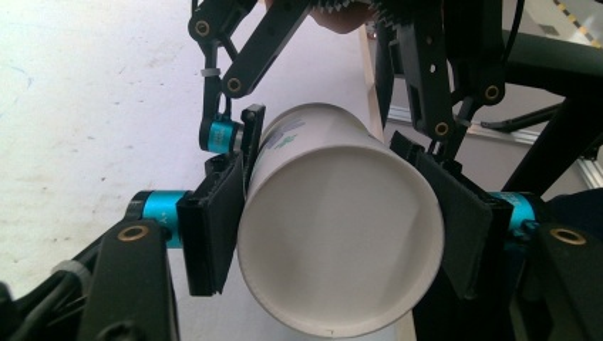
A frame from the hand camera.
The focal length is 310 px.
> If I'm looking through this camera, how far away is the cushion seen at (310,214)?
I can't find the cushion in this picture.
> Depth of pixel (181,230) from the viewer?
7.4 cm
> Give a pixel on a paper cup, and its distance along the optical axis in centimeters.
(342,228), 8.0 cm
